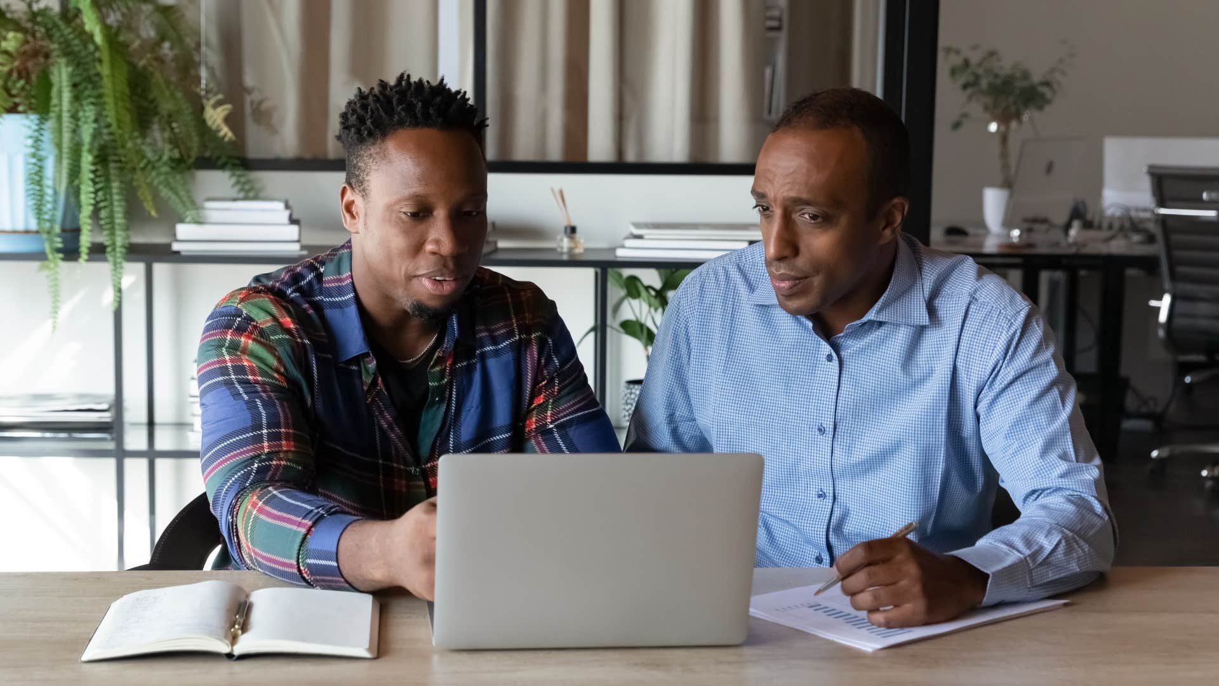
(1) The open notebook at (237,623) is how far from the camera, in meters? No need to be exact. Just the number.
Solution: 1.70
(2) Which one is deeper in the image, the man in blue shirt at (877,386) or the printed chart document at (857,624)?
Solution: man in blue shirt
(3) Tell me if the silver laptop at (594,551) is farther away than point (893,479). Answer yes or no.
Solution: no
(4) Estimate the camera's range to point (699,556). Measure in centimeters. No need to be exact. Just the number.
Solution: 165
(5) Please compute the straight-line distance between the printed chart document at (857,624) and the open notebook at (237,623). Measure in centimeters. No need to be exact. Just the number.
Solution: 58
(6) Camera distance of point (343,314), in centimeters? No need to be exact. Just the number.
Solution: 214
